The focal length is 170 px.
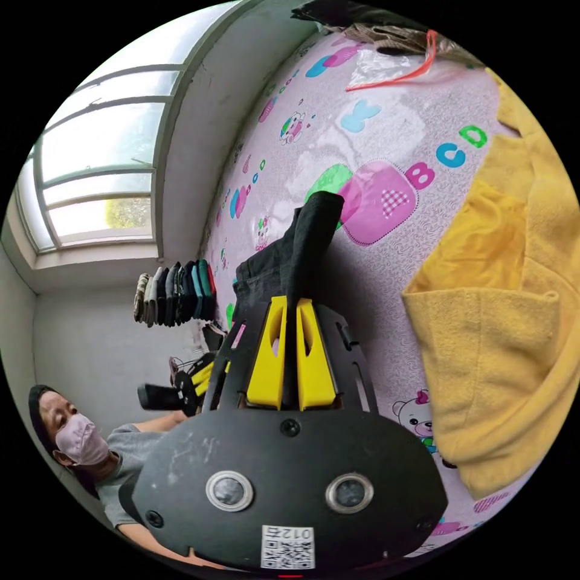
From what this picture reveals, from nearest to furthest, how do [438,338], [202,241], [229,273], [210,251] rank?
[438,338] < [229,273] < [210,251] < [202,241]

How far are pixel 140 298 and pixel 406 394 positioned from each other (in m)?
1.562

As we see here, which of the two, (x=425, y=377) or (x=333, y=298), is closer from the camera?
(x=425, y=377)

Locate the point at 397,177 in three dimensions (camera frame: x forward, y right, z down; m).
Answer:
(0.244, 0.206, -0.230)

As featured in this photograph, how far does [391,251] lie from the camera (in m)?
0.282

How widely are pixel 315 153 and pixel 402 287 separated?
448 mm

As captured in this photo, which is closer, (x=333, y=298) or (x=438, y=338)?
(x=438, y=338)

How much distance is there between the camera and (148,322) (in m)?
1.111

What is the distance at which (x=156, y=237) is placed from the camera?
1.516 m

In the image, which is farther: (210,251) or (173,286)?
(210,251)

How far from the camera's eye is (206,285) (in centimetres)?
135.2

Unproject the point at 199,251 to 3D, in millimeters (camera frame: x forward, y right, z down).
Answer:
(2036, -1242, -595)

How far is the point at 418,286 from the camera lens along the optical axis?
0.231m

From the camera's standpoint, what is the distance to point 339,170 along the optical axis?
1.140ft

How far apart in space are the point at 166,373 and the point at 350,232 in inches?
107.03

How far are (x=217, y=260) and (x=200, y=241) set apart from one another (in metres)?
0.906

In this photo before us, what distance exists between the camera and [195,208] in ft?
4.727

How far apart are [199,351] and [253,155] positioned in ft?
8.284

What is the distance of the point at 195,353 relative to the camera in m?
2.244

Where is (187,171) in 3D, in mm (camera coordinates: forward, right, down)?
(1056, -892, -1064)

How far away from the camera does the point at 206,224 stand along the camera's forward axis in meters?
1.653

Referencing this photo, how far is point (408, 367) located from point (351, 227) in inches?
12.19

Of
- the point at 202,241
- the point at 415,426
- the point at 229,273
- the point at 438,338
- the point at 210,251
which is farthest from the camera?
the point at 202,241
